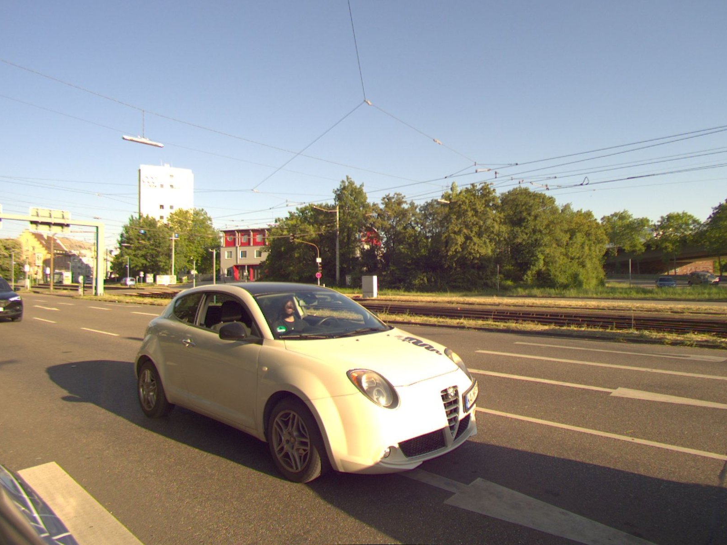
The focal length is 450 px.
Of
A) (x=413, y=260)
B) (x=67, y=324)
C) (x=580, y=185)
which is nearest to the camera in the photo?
(x=67, y=324)

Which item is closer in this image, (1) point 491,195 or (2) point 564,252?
(1) point 491,195

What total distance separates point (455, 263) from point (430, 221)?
38.3ft

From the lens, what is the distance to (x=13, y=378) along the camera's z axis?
735 centimetres

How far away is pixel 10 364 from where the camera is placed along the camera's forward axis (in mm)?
8755

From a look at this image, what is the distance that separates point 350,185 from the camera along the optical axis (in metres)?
60.8

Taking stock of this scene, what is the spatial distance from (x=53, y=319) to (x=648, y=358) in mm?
20712

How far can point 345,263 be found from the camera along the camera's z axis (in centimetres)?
6205

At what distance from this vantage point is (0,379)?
726 centimetres

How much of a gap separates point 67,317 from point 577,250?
162 feet

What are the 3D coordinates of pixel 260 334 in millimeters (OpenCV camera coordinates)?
(-1275, 749, 5735)

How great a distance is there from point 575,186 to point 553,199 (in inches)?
1155

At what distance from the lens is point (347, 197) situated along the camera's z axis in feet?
194

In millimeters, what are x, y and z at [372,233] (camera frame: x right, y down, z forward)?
(1280, -4983, 58970)

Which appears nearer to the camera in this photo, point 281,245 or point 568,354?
point 568,354

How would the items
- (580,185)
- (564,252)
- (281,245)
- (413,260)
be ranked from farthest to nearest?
(281,245), (564,252), (413,260), (580,185)

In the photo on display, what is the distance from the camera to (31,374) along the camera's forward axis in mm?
7610

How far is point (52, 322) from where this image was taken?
690 inches

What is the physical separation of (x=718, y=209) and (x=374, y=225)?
59.6 meters

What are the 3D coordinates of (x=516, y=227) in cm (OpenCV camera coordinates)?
(1617, -458, 4704)

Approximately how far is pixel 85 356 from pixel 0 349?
2.95 m

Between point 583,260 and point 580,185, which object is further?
point 583,260

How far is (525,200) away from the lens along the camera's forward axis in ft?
151
